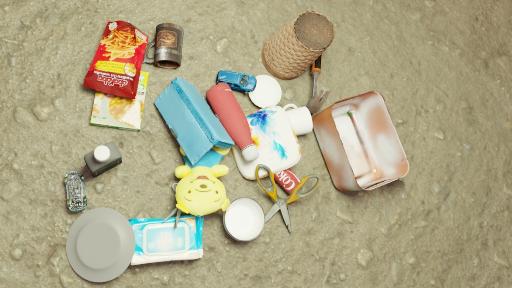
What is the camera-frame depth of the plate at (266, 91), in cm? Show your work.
Edge pixels: (248, 93), (281, 93)
Physical size across the view: about 10.1 cm
Apparent size = 281 - 248 = 33 px
Focal length: about 430 px
Distance = focal length * physical size / apparent size = 430 * 10.1 / 33 = 131.6 cm
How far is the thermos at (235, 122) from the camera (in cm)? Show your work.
Edge pixels: (214, 84), (255, 160)
Physical size across the view: about 23.7 cm
Apparent size = sqrt((255 - 214)^2 + (160 - 84)^2) = 86 px
Distance = focal length * physical size / apparent size = 430 * 23.7 / 86 = 118.5 cm
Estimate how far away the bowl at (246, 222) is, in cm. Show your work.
Edge pixels: (243, 197), (243, 241)
Physical size across the view: about 11.9 cm
Apparent size = 241 - 197 = 44 px
Distance = focal length * physical size / apparent size = 430 * 11.9 / 44 = 116.3 cm
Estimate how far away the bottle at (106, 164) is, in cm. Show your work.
Edge pixels: (87, 167), (118, 150)
Physical size across the view: about 8.8 cm
Apparent size = sqrt((118 - 87)^2 + (167 - 150)^2) = 35 px
Distance = focal length * physical size / apparent size = 430 * 8.8 / 35 = 108.1 cm
